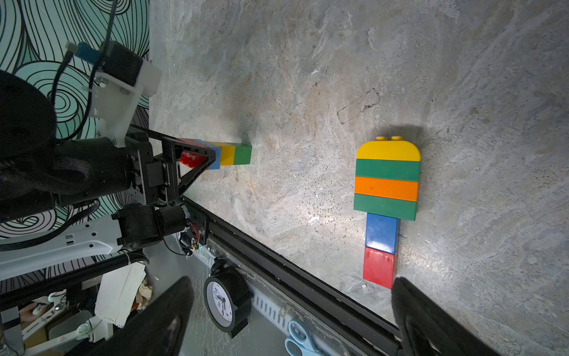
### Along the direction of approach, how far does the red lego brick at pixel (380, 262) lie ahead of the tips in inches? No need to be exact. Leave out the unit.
4

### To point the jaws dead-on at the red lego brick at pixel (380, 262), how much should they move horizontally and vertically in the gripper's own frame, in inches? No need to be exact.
4 to the right and 4 down

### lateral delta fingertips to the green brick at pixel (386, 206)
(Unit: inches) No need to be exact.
4 to the right

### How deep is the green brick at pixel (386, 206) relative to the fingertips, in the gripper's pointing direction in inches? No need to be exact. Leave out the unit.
5

